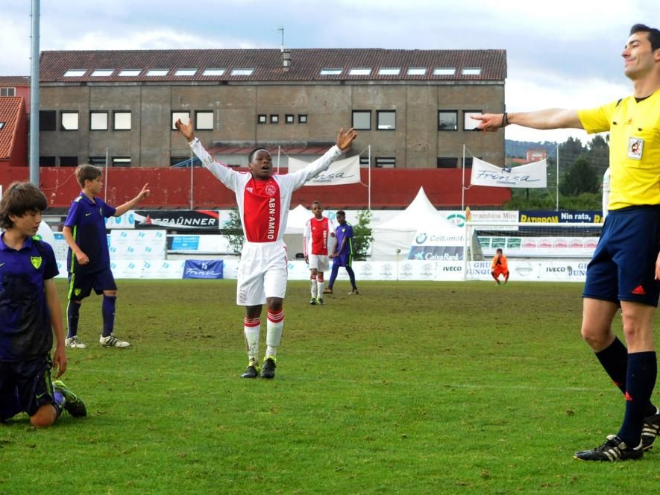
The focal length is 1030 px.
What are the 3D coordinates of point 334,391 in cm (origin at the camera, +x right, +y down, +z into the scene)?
(4, 115, 830)

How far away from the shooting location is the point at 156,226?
5564 cm

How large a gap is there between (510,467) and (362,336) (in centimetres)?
855

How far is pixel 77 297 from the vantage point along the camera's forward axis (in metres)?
12.2

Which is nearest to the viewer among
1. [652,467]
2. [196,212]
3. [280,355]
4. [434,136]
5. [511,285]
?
[652,467]

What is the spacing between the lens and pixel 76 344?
476 inches

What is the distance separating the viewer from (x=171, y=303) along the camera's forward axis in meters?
21.7

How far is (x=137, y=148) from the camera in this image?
71.9m

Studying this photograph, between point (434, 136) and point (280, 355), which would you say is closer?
point (280, 355)

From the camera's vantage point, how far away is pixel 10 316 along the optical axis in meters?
6.54

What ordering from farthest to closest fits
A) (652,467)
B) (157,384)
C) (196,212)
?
(196,212), (157,384), (652,467)

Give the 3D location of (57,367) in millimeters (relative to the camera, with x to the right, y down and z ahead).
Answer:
(-1819, 805, 6881)

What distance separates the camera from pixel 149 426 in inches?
259

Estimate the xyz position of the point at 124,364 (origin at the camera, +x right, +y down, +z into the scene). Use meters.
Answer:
(-2.04, 1.17, 10.22)

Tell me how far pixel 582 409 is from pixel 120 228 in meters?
50.6

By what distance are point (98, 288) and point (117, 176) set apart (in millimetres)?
52351

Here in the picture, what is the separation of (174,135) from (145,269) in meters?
32.5

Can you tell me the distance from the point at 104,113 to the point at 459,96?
2460 centimetres

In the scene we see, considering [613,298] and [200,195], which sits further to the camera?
[200,195]

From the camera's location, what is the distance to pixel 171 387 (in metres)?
8.52

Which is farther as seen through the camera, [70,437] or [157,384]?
[157,384]

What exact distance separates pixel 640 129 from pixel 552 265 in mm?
32841

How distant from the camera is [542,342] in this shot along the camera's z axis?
42.6 feet
